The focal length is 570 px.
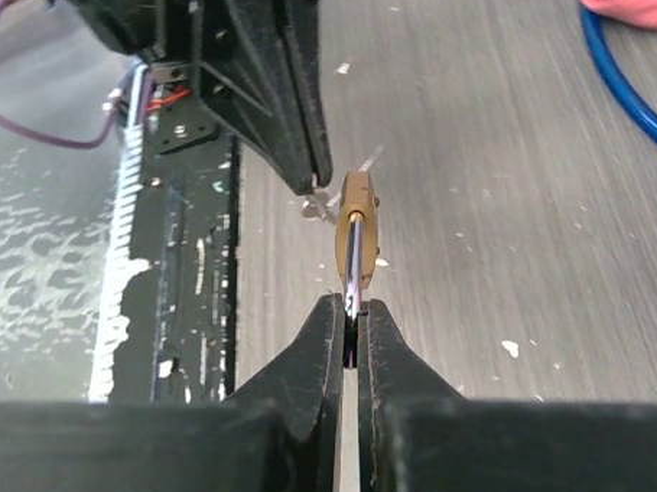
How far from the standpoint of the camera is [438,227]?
0.380 meters

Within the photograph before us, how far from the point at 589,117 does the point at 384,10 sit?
0.215 m

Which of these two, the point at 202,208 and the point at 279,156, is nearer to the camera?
the point at 279,156

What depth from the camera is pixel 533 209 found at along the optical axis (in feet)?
1.161

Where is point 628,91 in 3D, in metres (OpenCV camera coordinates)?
(0.190, -0.098, 0.346)

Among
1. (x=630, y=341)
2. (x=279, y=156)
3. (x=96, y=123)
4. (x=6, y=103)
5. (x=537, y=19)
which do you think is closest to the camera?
(x=279, y=156)

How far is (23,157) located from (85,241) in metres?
0.185

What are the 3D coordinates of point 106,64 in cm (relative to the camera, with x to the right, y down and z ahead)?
(-25.3, -20.8, 65.7)

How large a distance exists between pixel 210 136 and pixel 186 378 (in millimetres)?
217

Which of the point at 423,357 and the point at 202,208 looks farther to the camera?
the point at 202,208

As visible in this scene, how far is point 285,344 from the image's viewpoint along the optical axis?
15.64 inches

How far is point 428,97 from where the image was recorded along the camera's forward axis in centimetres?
43.1

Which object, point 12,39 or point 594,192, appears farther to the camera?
point 12,39

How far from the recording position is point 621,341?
11.81 inches

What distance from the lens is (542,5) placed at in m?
0.417

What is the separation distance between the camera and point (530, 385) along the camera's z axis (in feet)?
1.025

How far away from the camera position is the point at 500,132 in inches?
15.29

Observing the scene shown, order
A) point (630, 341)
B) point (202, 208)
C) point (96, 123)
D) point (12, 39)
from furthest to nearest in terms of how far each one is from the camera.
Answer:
point (12, 39), point (96, 123), point (202, 208), point (630, 341)

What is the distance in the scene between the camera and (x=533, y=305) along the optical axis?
330 millimetres

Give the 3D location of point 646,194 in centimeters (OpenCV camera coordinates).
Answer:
(18.9, -3.1, 32.6)

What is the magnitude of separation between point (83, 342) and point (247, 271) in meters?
0.162

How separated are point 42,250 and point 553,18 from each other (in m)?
0.499

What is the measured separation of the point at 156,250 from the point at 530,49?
1.112 ft
